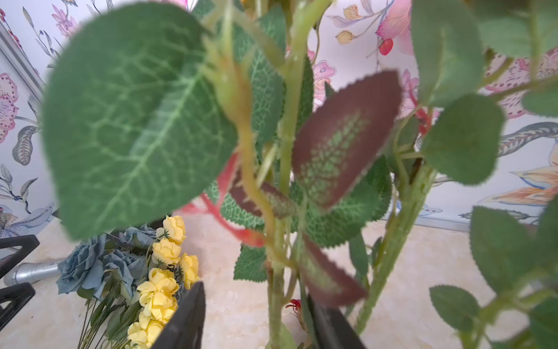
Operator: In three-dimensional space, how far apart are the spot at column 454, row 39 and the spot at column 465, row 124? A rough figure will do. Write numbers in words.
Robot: Three centimetres
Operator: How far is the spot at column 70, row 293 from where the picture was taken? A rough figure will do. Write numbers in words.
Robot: Forty-nine centimetres
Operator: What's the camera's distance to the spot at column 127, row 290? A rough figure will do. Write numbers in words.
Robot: Forty-one centimetres
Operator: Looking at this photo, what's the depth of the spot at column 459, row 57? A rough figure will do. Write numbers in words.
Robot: Ten centimetres
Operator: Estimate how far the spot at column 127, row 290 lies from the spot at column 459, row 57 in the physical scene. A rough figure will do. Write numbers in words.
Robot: Fifty-two centimetres
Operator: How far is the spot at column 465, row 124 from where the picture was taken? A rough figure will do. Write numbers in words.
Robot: Nine centimetres
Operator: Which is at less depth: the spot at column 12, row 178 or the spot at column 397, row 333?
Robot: The spot at column 397, row 333
